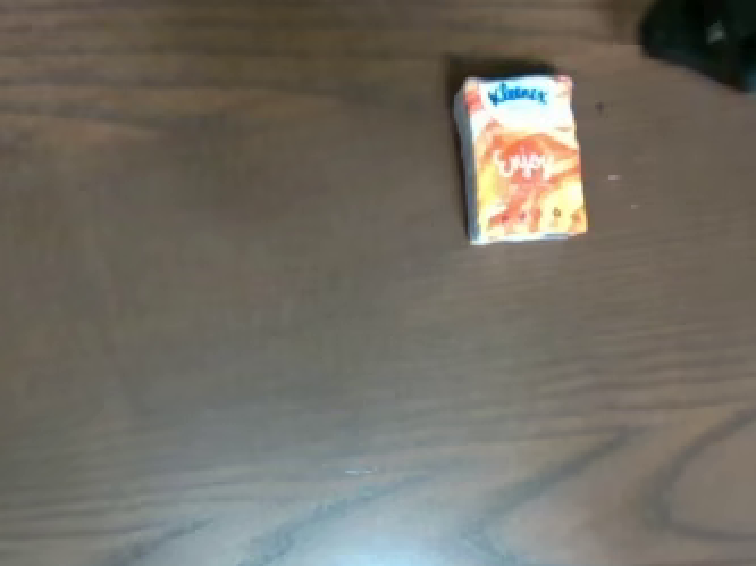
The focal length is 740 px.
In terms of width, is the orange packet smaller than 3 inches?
yes
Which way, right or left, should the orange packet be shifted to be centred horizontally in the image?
left
